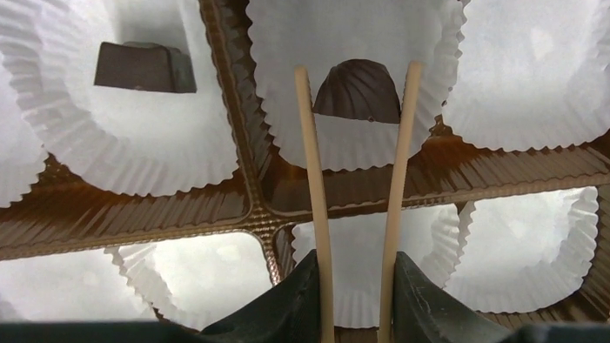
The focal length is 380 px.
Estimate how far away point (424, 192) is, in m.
0.142
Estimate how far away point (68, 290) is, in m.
0.198
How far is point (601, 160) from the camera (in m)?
0.151
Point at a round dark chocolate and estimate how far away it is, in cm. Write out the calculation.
Position in the image: (357, 89)
Opposite edges: (355, 119), (362, 59)
Apparent size = sqrt((362 - 355)^2 + (119 - 59)^2) = 60 px
True size: about 2.0 cm
Depth = focal length * true size / apparent size = 380 * 2.0 / 60 = 12.7 cm
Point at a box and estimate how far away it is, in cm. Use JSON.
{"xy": [250, 211], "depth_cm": 13.6}
